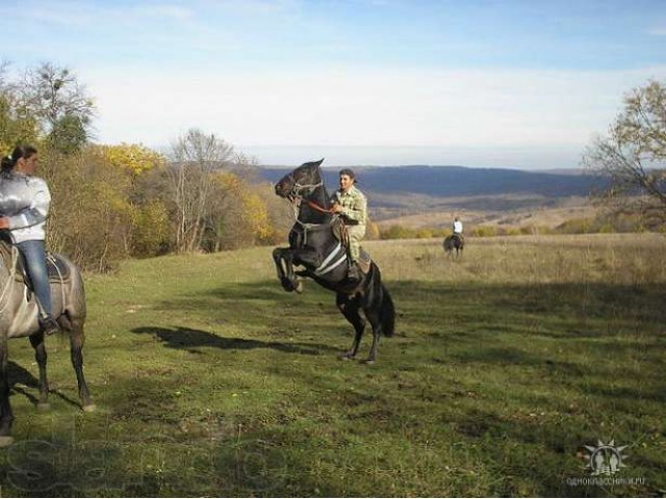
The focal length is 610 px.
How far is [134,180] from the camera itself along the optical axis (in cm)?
5875

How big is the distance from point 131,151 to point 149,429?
57.0m

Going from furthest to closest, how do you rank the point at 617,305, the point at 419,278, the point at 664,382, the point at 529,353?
the point at 419,278, the point at 617,305, the point at 529,353, the point at 664,382

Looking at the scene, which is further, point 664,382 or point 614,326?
point 614,326

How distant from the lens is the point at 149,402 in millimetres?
8461

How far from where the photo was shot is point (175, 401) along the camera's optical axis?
848cm

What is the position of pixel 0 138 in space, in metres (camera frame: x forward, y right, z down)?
(23.70, -12.92, -4.31)

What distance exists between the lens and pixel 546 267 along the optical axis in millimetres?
25578

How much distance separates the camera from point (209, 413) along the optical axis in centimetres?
802

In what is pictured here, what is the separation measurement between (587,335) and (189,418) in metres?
9.95

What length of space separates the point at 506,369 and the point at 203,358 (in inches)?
220

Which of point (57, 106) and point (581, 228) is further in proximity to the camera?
point (581, 228)

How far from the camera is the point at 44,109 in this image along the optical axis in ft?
93.3

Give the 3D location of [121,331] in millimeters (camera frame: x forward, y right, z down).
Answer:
(14531, -5046, 1947)

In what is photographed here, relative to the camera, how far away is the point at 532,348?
12.6 meters

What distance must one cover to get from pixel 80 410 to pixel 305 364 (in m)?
4.15

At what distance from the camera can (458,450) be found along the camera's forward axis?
6668 millimetres

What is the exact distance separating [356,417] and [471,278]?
18.1 m

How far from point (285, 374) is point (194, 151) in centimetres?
5126

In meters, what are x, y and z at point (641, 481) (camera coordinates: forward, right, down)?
(5.88, 2.98, 2.24)

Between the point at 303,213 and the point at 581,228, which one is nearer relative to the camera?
the point at 303,213

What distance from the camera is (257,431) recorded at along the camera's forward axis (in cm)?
726

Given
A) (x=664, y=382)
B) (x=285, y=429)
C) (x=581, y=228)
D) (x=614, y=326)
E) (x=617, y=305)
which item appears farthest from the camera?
(x=581, y=228)
